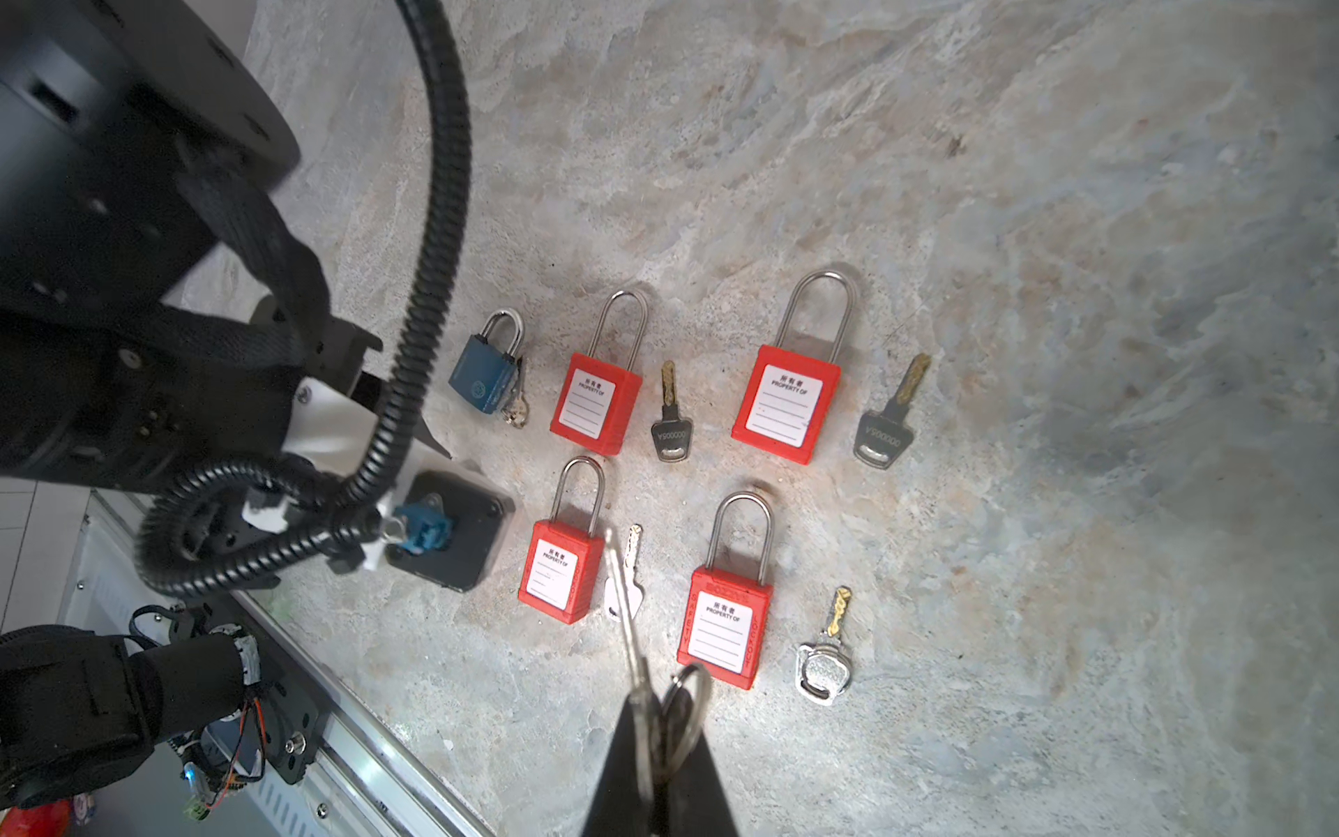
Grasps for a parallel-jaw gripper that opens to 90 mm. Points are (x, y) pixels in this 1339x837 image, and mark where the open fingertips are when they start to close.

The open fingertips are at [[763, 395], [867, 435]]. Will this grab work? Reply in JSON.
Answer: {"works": false, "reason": "finger_hits_object"}

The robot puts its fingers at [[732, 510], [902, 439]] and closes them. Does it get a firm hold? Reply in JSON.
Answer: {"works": false, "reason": "slips"}

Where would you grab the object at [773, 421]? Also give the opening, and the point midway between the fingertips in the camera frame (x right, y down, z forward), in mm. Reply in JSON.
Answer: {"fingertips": [[731, 387], [848, 428]], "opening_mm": 61, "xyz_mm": [71, -20, 237]}

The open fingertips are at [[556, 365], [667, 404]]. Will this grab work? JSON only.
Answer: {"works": true}

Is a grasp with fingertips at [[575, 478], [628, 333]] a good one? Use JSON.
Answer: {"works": false, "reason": "blocked"}

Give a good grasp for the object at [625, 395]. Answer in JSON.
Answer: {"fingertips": [[546, 377], [662, 440]]}

